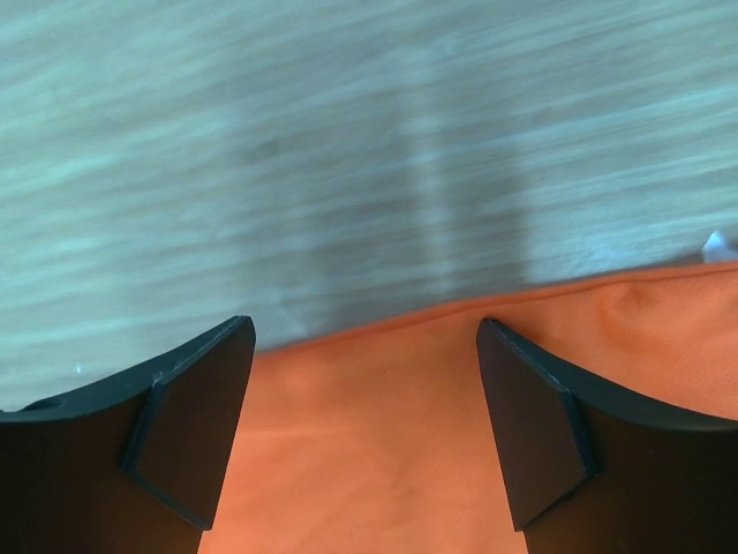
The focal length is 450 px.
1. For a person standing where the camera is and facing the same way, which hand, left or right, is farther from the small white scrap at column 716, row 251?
left
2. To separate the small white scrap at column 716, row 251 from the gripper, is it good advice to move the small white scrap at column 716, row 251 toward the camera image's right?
yes
